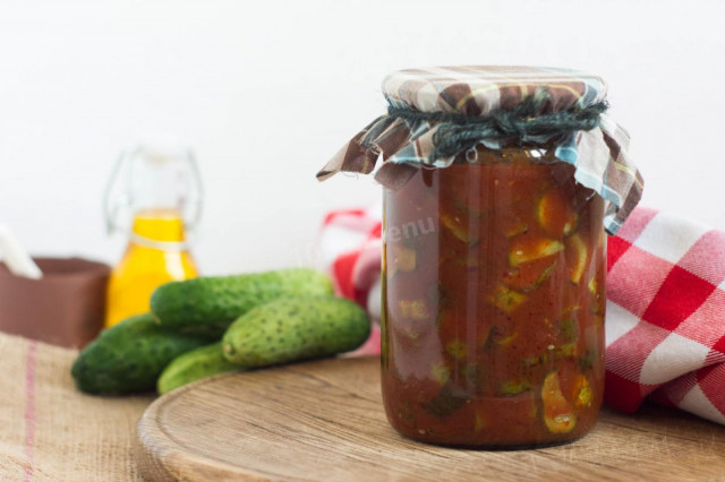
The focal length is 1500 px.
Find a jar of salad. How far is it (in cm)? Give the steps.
Location: (495, 250)
Endpoints: (492, 444), (499, 67)
Size in pixels = √((499 − 492)² + (444 − 67)²) = 377 px
True size ≈ 15.2 cm
Depth = focal length × true size ÷ size in pixels = 1500 × 15.2 ÷ 377 = 60.5 cm
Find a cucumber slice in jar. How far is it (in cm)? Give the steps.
Location: (556, 406)
Endpoints: (547, 375), (563, 432)
Size in pixels = √((563 − 547)² + (432 − 375)²) = 59 px
True size ≈ 2.5 cm
Depth = focal length × true size ÷ size in pixels = 1500 × 2.5 ÷ 59 = 63.6 cm
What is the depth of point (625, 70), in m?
0.858
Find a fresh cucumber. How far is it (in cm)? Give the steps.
Location: (228, 298)
Endpoints: (153, 311), (327, 277)
Size in pixels = √((327 − 153)² + (311 − 277)²) = 177 px
True size ≈ 9.2 cm
Depth = focal length × true size ÷ size in pixels = 1500 × 9.2 ÷ 177 = 78.0 cm
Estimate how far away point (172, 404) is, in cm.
68.6
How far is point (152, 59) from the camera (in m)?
1.041
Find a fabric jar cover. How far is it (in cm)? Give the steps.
Location: (487, 100)
Endpoints: (363, 129), (628, 140)
Size in pixels = √((628 − 363)² + (140 − 129)²) = 265 px
True size ≈ 10.5 cm
Depth = focal length × true size ÷ size in pixels = 1500 × 10.5 ÷ 265 = 59.4 cm
